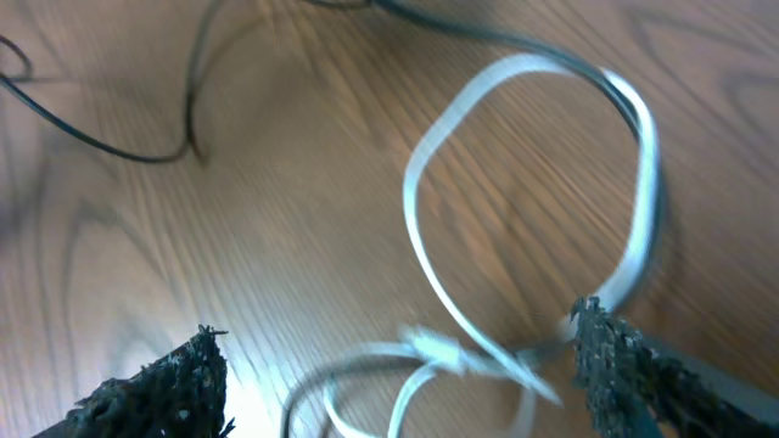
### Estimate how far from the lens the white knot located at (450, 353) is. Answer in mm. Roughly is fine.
240 millimetres

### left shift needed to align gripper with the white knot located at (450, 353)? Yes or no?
no

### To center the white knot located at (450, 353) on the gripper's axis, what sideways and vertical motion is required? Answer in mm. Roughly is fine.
39 millimetres to the right; 104 millimetres down

